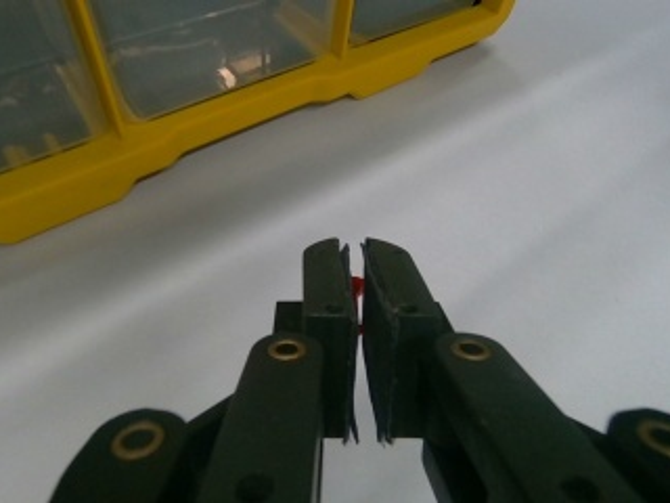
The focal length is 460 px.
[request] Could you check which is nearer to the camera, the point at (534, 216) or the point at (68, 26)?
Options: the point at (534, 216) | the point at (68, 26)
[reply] the point at (68, 26)
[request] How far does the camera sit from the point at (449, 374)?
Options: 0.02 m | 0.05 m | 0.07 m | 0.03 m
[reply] 0.07 m
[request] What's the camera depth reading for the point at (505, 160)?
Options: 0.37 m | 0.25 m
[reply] 0.25 m
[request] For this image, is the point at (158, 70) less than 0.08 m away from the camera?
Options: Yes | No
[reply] No
